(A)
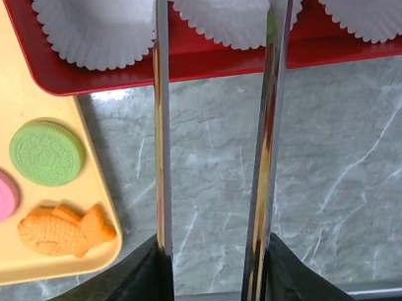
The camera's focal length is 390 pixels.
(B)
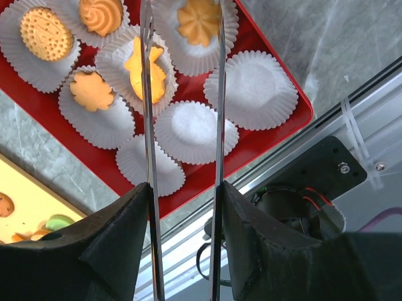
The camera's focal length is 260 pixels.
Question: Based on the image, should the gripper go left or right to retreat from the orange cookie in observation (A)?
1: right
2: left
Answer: 1

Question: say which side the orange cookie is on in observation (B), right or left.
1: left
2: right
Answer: 1

